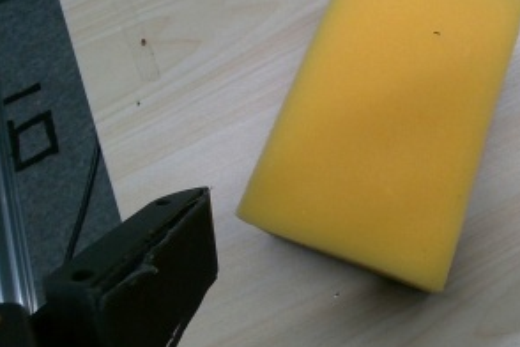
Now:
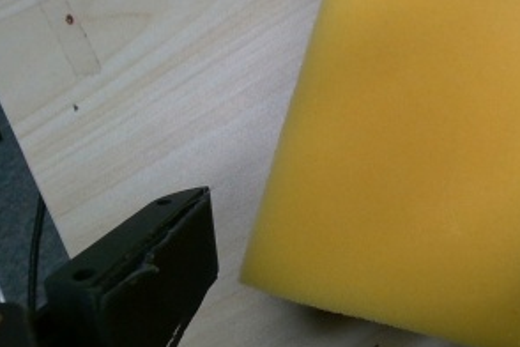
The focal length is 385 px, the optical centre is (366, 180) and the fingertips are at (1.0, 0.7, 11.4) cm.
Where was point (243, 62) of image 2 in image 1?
[261, 78]
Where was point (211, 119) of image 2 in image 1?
[234, 117]
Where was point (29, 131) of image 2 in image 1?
[103, 118]
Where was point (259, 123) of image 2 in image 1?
[267, 122]
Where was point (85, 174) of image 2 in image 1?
[139, 151]
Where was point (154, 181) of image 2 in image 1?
[188, 158]
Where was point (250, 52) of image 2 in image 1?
[267, 71]
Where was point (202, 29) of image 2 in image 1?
[235, 53]
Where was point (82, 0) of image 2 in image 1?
[154, 30]
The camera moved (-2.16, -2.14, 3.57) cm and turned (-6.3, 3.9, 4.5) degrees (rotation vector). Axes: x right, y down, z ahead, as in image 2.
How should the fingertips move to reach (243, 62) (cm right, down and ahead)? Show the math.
Match in image 1: (261, 78)
Lens distortion: small
Without the rotation = (261, 78) rotated by (6.3, -3.9, -4.5) degrees = (218, 39)
Disparity in x = 218 - 243 = -25 px
Pixels from centre = 218 - 366 = -148 px
Depth = (focal length * move right - pixels from centre * move ahead) / disparity = (385 * (-2.16) - (-148) * 3.57) / (-25) = (-831.6 - (-528.36)) / (-25) = -303.24 / (-25) = 12.1 cm
Right of the camera = (x - centre x) * depth / focal length = (243 - 366) * 12.1 / 385 = -3.9 cm
Down from the camera = (y - centre y) * depth / focal length = (62 - 180) * 12.1 / 385 = -3.7 cm
Offset = (right, down, depth) - fingertips = (-3.9, -3.7, 12.1) - (1.0, 0.7, 11.4) = (-4.9, -4.4, 0.7) cm
Is that point where the fingertips would close? no
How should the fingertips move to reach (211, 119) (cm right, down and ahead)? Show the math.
Match in image 1: (234, 117)
Lens distortion: small
Without the rotation = (234, 117) rotated by (6.3, -3.9, -4.5) degrees = (194, 83)
Disparity in y = 83 - 119 = -36 px
Pixels from centre = 83 - 180 = -97 px
Depth = (focal length * move down - pixels from centre * move ahead) / disparity = (385 * (-2.14) - (-97) * 3.57) / (-36) = (-823.9 - (-346.29)) / (-36) = -477.61 / (-36) = 13.3 cm
Right of the camera = (x - centre x) * depth / focal length = (211 - 366) * 13.3 / 385 = -5.4 cm
Down from the camera = (y - centre y) * depth / focal length = (119 - 180) * 13.3 / 385 = -2.1 cm
Offset = (right, down, depth) - fingertips = (-5.4, -2.1, 13.3) - (1.0, 0.7, 11.4) = (-6.4, -2.8, 1.9) cm
Is that point where the fingertips would close? no
